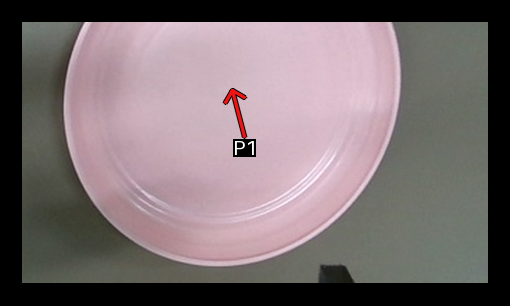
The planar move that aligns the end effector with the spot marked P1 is 3.2 cm right and 3.8 cm up.
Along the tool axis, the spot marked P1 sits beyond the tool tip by 15.9 cm.
